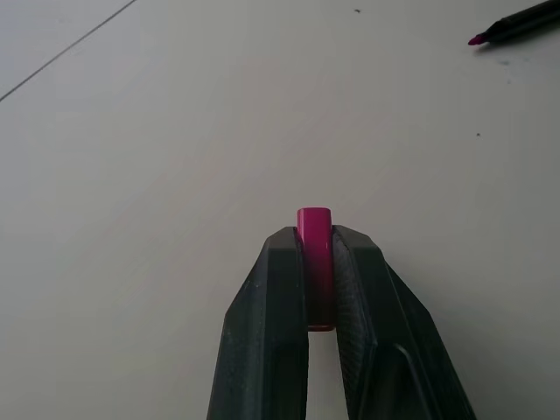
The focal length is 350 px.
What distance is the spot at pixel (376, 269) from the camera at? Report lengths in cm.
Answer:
About 7.1 cm.
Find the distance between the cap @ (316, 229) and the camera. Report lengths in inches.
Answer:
About 3.6 in.
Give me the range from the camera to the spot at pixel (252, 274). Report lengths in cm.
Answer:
About 7.4 cm.
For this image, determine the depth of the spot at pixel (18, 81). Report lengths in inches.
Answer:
About 7.4 in.
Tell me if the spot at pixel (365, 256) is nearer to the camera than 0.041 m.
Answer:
No.
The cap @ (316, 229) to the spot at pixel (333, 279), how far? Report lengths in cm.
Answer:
About 1.4 cm.
